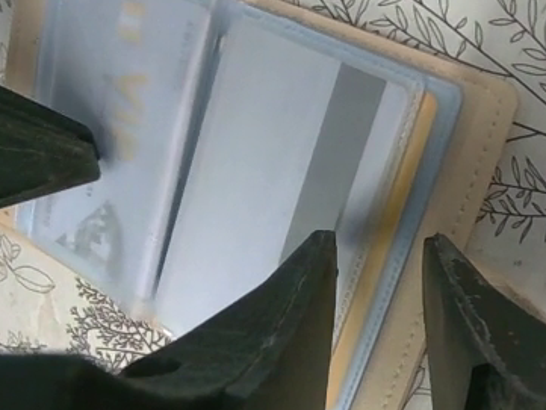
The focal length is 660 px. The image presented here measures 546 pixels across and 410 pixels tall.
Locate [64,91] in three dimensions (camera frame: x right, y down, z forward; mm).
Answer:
(-62, -35, 210)

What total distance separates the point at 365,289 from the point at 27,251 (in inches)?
5.29

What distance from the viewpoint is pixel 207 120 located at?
0.592 feet

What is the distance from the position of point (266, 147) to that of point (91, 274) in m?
0.080

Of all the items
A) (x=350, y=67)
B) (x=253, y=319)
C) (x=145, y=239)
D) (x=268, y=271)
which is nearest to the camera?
(x=253, y=319)

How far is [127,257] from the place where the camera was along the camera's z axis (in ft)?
0.673

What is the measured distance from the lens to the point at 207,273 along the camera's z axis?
7.42 inches

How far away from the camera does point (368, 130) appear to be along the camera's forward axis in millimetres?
154

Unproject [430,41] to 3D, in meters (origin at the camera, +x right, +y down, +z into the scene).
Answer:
(0.037, -0.038, 0.148)

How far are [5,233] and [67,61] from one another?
0.075 m

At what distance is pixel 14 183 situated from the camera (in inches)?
7.60

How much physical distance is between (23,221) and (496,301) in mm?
182

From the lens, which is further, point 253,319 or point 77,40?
point 77,40

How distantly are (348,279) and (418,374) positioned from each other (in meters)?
0.029

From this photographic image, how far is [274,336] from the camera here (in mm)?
88

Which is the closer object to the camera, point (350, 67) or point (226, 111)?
point (350, 67)

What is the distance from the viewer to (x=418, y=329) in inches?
6.26

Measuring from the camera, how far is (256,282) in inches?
7.04

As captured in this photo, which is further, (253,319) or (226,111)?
(226,111)

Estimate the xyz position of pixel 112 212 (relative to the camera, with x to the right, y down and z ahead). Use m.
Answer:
(-0.047, 0.002, 0.206)

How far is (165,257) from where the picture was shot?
0.197m

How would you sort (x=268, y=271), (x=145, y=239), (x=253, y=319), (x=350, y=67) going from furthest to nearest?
(x=145, y=239), (x=268, y=271), (x=350, y=67), (x=253, y=319)
